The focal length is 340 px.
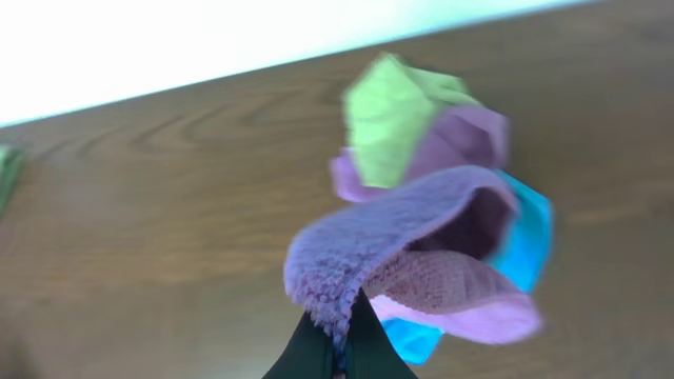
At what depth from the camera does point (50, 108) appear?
0.670 metres

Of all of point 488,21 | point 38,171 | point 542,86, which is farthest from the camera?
point 38,171

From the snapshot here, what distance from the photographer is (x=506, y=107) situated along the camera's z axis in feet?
1.602

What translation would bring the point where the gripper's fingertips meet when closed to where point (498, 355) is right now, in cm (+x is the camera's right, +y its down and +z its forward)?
(18.4, 15.3, 28.4)

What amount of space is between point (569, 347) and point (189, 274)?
47.8 centimetres

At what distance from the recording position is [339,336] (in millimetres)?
68

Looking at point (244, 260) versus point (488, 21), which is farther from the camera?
point (488, 21)

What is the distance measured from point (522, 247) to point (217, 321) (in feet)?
1.287

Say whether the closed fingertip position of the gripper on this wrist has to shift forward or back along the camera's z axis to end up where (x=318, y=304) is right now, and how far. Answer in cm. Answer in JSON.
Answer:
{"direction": "back", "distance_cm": 1.8}

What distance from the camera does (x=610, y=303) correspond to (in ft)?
1.241

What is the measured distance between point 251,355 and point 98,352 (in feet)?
0.728

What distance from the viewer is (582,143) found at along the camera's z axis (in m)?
0.450

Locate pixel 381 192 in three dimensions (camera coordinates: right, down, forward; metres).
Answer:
(0.063, 0.006, 0.448)

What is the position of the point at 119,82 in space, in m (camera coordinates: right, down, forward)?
(-0.401, -0.197, 0.633)

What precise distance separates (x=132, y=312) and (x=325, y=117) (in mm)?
398

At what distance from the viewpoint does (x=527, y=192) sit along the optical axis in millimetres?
414

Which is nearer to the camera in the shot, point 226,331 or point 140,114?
point 226,331

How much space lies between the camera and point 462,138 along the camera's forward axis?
0.433 metres

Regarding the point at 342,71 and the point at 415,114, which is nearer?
the point at 415,114

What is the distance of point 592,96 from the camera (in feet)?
1.547

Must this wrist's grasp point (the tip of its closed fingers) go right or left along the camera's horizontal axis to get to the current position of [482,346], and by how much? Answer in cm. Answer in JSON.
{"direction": "right", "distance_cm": 16.9}

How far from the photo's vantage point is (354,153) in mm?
478

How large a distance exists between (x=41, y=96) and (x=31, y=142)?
94mm

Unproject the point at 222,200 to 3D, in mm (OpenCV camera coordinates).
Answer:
(-168, 19, 515)

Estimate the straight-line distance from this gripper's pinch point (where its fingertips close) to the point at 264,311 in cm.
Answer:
38.1

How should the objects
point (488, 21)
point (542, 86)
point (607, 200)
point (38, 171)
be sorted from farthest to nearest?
point (38, 171) > point (488, 21) > point (542, 86) > point (607, 200)

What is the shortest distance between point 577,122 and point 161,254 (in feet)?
2.020
